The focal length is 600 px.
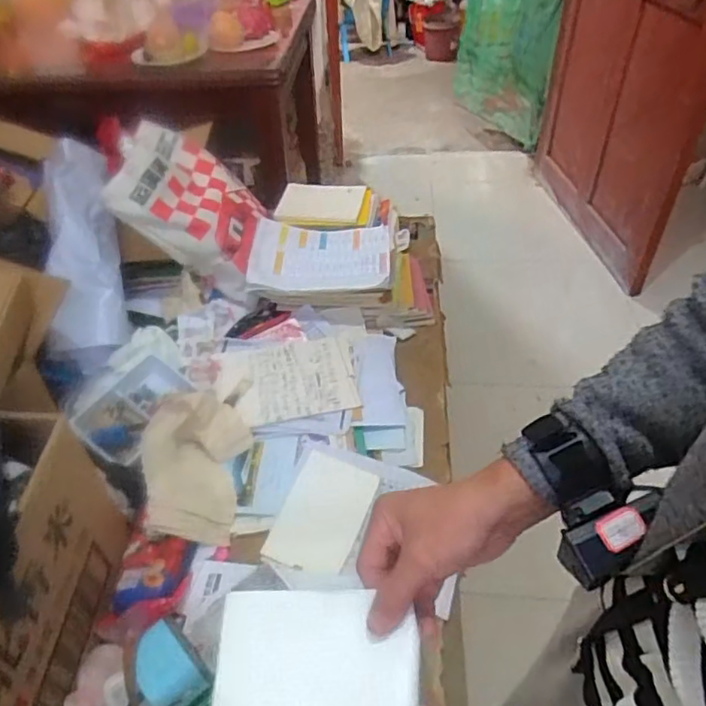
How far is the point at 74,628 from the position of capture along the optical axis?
80.1 centimetres

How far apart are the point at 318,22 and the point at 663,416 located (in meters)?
2.471

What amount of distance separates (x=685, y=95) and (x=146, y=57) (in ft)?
4.945

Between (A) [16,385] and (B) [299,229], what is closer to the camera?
(A) [16,385]

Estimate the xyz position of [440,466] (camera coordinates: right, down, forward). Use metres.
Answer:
(0.151, 0.195, 1.056)

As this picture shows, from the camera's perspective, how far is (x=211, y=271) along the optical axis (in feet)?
4.279

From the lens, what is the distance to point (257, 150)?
2.362m

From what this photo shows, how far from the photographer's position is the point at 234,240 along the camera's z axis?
51.26 inches

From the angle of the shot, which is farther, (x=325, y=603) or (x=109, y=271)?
(x=109, y=271)

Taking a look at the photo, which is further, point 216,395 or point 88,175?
point 88,175

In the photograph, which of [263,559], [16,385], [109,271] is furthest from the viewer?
[109,271]

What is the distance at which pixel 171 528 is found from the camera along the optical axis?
2.989 feet

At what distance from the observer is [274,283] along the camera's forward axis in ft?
4.060

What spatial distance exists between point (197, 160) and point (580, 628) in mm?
1259

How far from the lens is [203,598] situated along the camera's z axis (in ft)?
2.785

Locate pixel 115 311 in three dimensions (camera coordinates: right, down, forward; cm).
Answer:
(-50.3, -8.8, 124.4)

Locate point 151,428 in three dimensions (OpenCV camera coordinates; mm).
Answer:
(-346, 129, 1020)

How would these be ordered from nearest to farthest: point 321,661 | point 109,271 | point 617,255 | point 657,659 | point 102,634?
point 657,659, point 321,661, point 102,634, point 109,271, point 617,255

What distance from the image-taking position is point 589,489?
38.6 centimetres

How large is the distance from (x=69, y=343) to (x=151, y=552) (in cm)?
48.7

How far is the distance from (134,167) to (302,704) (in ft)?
3.988

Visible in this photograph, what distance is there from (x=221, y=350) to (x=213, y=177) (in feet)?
1.466

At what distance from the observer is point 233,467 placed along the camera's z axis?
1.042 meters
